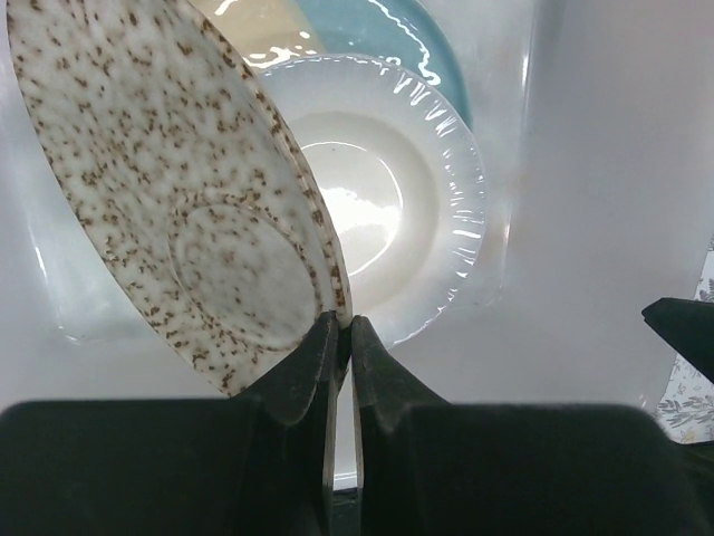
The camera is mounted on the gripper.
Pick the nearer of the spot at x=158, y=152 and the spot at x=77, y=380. the spot at x=158, y=152
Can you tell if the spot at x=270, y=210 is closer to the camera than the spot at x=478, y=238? yep
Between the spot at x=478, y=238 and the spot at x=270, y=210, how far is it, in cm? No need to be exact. 17 centimetres
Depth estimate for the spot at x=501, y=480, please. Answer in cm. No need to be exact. 3 centimetres
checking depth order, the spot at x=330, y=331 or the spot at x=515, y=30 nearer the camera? the spot at x=330, y=331
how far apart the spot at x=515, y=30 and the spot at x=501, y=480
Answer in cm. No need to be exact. 31 centimetres
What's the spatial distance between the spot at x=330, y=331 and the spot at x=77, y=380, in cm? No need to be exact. 24 centimetres
